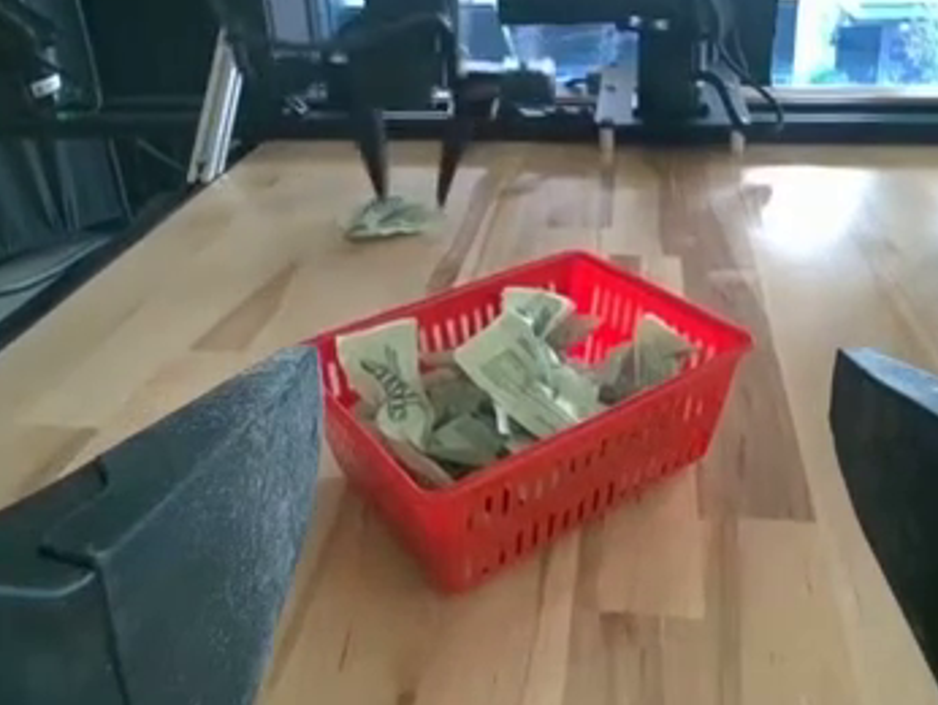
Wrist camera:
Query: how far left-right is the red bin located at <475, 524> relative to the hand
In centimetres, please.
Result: Left by 2.0 centimetres
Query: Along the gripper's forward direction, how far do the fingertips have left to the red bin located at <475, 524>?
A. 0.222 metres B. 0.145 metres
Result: B
